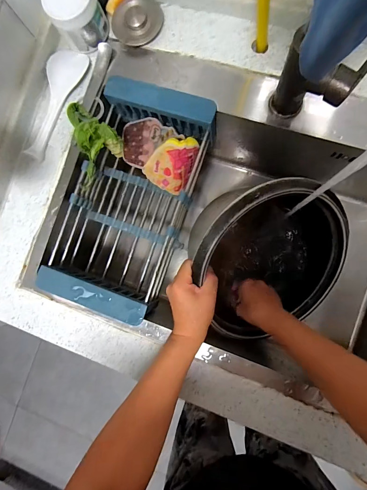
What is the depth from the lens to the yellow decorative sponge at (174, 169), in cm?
47.8
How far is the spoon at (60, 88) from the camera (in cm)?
46.6
